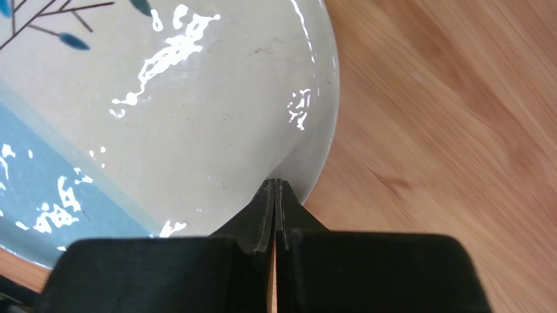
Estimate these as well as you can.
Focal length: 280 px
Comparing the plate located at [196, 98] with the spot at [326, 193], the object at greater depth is the spot at [326, 193].
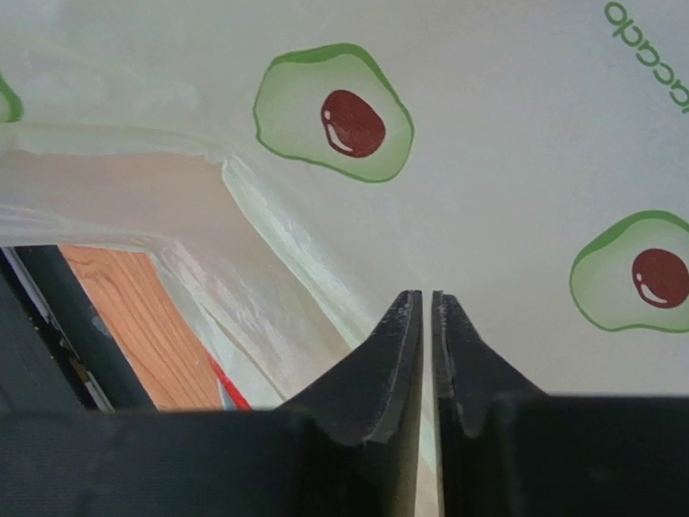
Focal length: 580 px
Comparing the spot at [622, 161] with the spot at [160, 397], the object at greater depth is the spot at [160, 397].
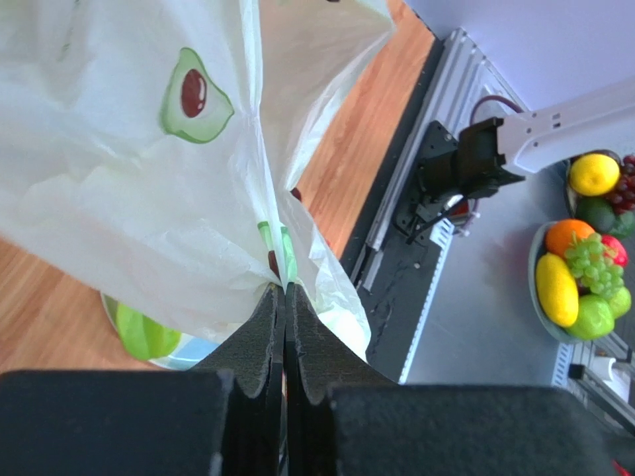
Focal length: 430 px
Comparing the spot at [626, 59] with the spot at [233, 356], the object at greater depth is the spot at [626, 59].
